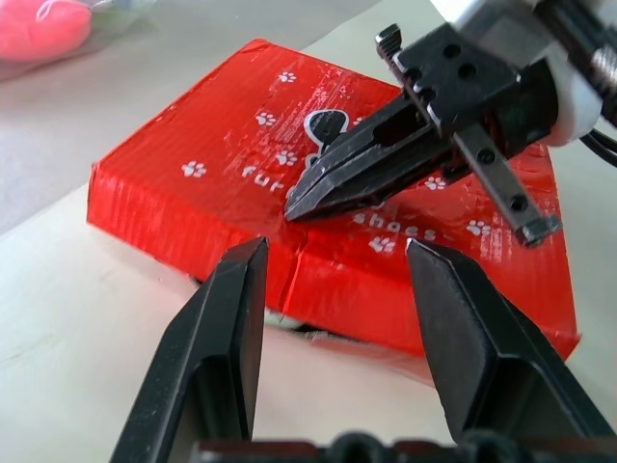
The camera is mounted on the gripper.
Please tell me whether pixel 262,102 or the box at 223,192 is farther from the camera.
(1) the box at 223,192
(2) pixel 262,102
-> (2)
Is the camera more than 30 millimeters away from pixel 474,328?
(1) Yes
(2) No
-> (1)
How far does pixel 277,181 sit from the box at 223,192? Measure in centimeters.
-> 2.9 centimeters
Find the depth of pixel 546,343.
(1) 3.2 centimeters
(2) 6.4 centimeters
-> (2)
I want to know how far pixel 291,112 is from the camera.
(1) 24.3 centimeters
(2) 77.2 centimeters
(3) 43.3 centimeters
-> (1)
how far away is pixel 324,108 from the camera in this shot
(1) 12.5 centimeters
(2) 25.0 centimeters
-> (2)
